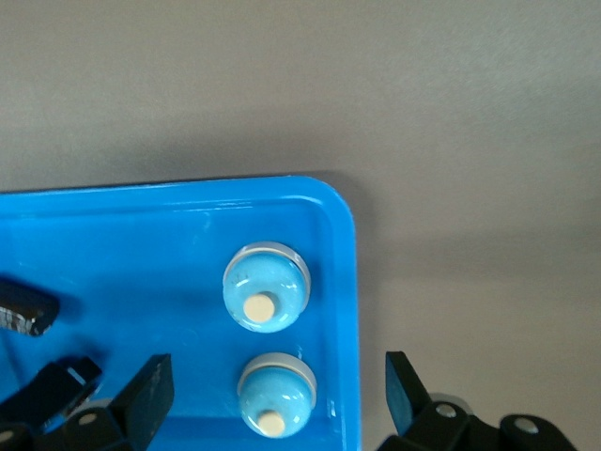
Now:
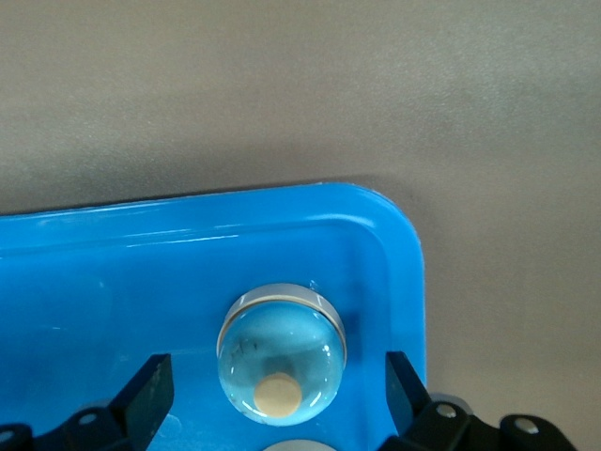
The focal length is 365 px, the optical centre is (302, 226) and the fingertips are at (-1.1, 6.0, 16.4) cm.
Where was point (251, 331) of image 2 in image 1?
[245, 268]
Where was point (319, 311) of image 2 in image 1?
[292, 260]
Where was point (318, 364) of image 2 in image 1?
[287, 292]
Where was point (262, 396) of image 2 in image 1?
[249, 307]
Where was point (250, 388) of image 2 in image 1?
[242, 303]
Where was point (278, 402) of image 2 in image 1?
[259, 311]
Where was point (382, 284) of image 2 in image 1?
[330, 244]
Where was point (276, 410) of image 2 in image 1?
[257, 316]
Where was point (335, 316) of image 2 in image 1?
[303, 265]
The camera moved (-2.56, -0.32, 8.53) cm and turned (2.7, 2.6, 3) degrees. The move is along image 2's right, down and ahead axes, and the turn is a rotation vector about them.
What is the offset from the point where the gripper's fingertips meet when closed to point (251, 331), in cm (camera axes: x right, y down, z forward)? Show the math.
Match in image 1: (245, 268)
Lens distortion: small
Corrected for the turn = (245, 268) rotated by (-2.7, -2.6, -3) degrees = (230, 289)
Disparity in y = 289 - 331 = -42 px
Pixels from centre = 289 - 226 = 63 px
Depth = (focal length · move down - pixels from centre · move ahead) / disparity = (365 · (-0.32) - 63 · 8.53) / (-42) = (-116.8 - 537.39) / (-42) = -654.19 / (-42) = 15.6 cm
Right of the camera = (x - centre x) · depth / focal length = (251 - 302) · 15.6 / 365 = -2.2 cm
Down from the camera = (y - centre y) · depth / focal length = (331 - 226) · 15.6 / 365 = 4.5 cm
Offset = (right, down, depth) - fingertips = (-2.2, 4.5, 15.6) - (-1.1, 6.0, 16.4) = (-1.1, -1.5, -0.8) cm
Between the fingers? maybe
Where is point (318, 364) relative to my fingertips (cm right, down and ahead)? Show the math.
Match in image 1: (287, 292)
Lens distortion: small
Corrected for the turn = (287, 292) rotated by (-2.7, -2.6, -3) degrees = (274, 311)
Disparity in y = 311 - 364 = -53 px
Pixels from centre = 311 - 226 = 85 px
Depth = (focal length · move down - pixels from centre · move ahead) / disparity = (365 · (-0.32) - 85 · 8.53) / (-53) = (-116.8 - 725.05) / (-53) = -841.85 / (-53) = 15.9 cm
Right of the camera = (x - centre x) · depth / focal length = (318 - 302) · 15.9 / 365 = 0.7 cm
Down from the camera = (y - centre y) · depth / focal length = (364 - 226) · 15.9 / 365 = 6.0 cm
Offset = (right, down, depth) - fingertips = (0.7, 6.0, 15.9) - (-1.1, 6.0, 16.4) = (1.8, 0.0, -0.5) cm
Between the fingers? yes
